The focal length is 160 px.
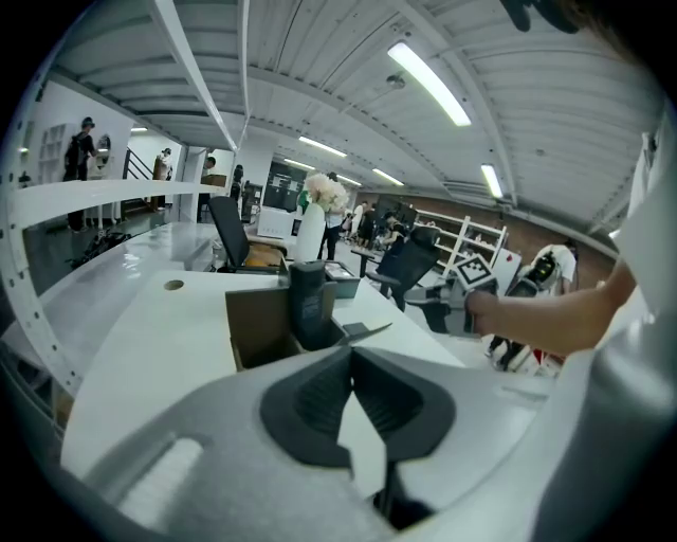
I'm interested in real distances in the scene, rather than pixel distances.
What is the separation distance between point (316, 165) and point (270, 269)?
520.0cm

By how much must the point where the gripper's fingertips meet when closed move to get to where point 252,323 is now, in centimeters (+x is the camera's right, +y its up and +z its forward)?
(-12.5, -1.5, 6.6)

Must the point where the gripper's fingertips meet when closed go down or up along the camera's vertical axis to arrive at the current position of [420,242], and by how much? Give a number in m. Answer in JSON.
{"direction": "up", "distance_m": 0.258}

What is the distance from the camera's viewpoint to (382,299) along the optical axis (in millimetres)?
619

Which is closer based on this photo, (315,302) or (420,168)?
(315,302)

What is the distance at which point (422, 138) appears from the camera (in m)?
2.34

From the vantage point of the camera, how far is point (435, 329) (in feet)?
1.02

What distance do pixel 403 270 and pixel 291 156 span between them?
5335 millimetres

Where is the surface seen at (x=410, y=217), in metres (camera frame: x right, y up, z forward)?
(1.670, 1.314, 3.863)

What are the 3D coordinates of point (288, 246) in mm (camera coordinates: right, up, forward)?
(-540, 207, 1429)

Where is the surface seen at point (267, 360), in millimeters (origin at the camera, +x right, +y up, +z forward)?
(-117, -137, 203)

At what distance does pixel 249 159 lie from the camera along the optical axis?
12.383 ft

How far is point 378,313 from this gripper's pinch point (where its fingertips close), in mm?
421

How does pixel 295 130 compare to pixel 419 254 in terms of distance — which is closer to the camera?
pixel 419 254

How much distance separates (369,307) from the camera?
0.53m

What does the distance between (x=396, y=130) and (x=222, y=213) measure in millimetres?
3311

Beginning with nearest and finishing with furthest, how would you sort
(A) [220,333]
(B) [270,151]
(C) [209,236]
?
(A) [220,333] < (C) [209,236] < (B) [270,151]

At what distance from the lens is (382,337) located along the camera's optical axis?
40.5cm

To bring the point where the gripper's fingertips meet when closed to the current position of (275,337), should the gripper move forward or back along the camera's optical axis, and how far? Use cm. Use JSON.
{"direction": "forward", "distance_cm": 9.3}

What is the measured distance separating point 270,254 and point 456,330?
1.41 metres

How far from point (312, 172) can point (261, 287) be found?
5.45m

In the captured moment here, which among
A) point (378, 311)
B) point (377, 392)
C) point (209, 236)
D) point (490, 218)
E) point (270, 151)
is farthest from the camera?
point (270, 151)

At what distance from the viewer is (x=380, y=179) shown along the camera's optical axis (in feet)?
15.89

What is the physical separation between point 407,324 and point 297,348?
40.8cm

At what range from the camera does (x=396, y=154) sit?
332.9 centimetres

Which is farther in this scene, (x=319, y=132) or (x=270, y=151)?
(x=270, y=151)

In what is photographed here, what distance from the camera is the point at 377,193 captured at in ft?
16.43
